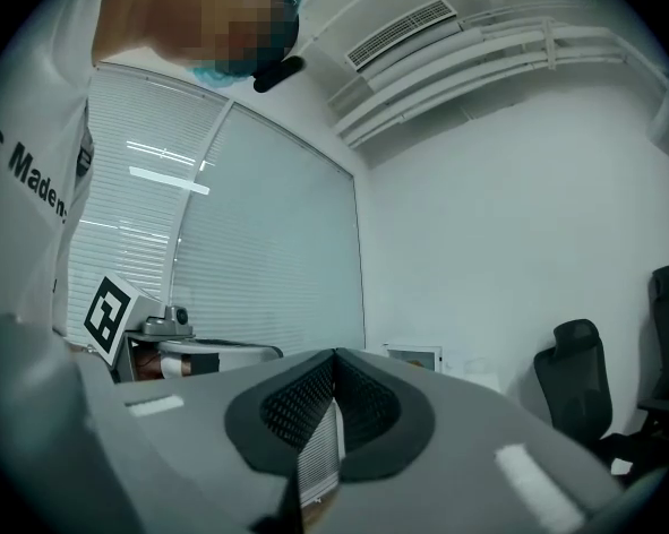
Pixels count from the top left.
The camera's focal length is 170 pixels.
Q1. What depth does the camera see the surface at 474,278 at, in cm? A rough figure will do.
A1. 101 centimetres

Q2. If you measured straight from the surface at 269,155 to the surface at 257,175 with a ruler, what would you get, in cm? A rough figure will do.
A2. 19 centimetres

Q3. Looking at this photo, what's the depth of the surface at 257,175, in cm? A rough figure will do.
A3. 84 centimetres

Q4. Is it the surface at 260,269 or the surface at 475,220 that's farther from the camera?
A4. the surface at 475,220

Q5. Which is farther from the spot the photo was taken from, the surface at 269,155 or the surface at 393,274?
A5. the surface at 393,274

